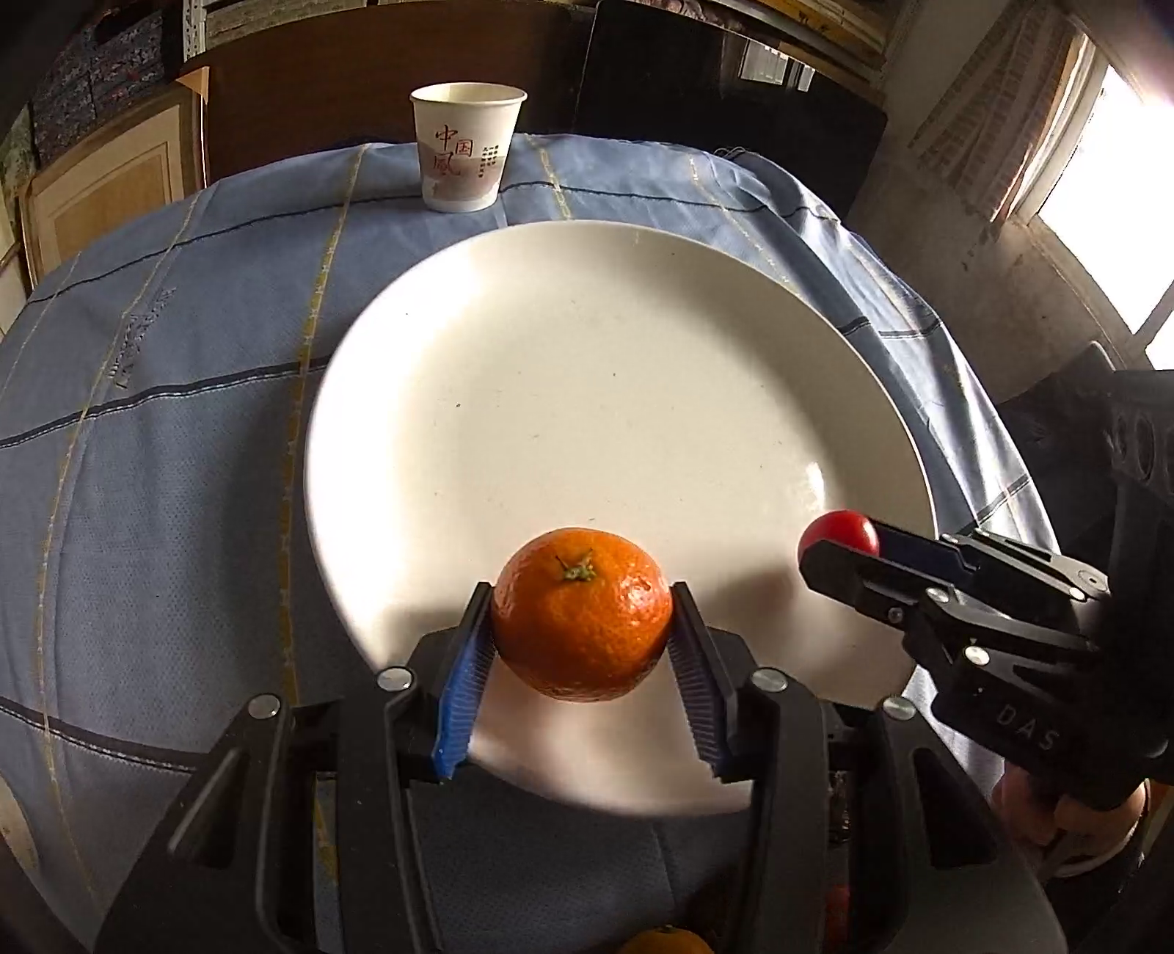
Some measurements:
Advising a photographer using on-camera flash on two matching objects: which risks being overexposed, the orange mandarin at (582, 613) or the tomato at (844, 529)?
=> the orange mandarin
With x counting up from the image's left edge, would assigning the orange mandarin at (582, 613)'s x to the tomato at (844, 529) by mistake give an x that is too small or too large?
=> too small
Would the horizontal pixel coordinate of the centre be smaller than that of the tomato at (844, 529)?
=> yes
